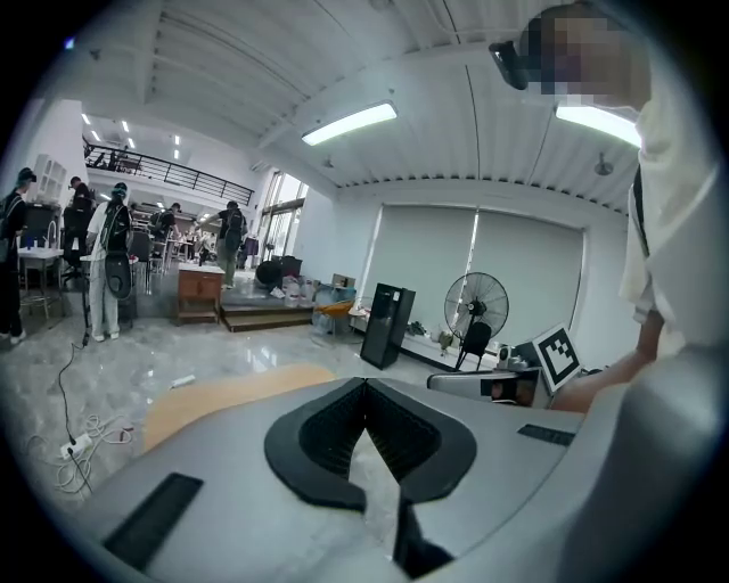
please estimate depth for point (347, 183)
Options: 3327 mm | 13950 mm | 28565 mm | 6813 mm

3327 mm

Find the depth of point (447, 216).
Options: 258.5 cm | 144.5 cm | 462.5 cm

258.5 cm

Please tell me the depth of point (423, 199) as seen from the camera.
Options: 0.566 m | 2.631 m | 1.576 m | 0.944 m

2.631 m

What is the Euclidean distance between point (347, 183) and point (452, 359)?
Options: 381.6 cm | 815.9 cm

381.6 cm

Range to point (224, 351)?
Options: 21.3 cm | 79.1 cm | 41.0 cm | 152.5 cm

152.5 cm

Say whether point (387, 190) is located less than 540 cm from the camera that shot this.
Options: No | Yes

Yes

